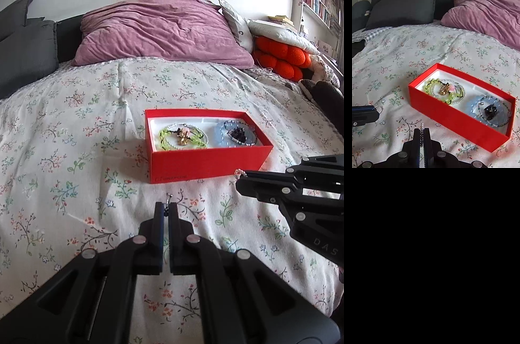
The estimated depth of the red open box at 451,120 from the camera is 6.8 inches.
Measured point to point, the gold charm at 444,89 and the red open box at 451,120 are 2.5 inches apart.
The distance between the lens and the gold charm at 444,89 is 8.5 inches.
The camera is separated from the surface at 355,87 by 10.4 inches.
